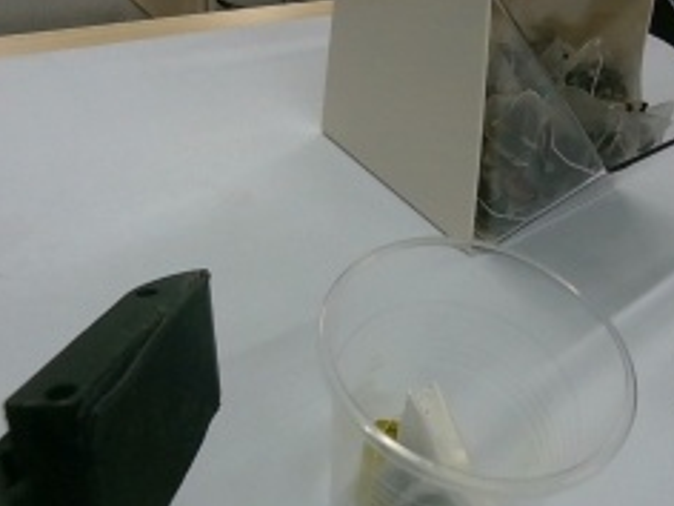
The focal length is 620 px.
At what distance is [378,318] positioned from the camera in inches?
6.24

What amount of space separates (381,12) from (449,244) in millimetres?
173

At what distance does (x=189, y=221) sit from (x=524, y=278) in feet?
0.598

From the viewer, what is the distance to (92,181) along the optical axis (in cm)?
31.1

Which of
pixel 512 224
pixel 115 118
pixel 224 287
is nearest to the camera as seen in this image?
pixel 224 287

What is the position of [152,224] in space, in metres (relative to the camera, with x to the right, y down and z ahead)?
(-0.083, -0.013, 0.292)

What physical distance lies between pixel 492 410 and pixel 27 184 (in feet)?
0.792

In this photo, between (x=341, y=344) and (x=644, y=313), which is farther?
(x=644, y=313)

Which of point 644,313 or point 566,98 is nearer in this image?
point 566,98

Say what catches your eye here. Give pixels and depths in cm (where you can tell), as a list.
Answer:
- dispenser (472, 72): 25.8 cm
- cup (475, 344): 16.9 cm
- tea bag (415, 453)

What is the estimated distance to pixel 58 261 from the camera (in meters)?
0.268

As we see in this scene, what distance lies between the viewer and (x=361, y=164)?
0.347 meters

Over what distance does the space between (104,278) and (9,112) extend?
0.143m

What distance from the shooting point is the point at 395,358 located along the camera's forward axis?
6.69 inches

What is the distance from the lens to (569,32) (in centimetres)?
33.4

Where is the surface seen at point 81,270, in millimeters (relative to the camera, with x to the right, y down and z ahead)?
(-104, 7, 266)

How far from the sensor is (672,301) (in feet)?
0.951

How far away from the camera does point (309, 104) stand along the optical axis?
392 mm
